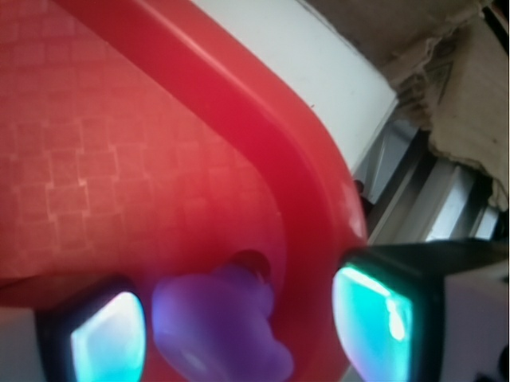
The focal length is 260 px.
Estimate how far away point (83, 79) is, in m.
0.068
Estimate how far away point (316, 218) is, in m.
0.070
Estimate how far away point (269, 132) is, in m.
0.068
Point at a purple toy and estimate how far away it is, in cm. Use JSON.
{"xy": [213, 334], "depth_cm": 5.1}
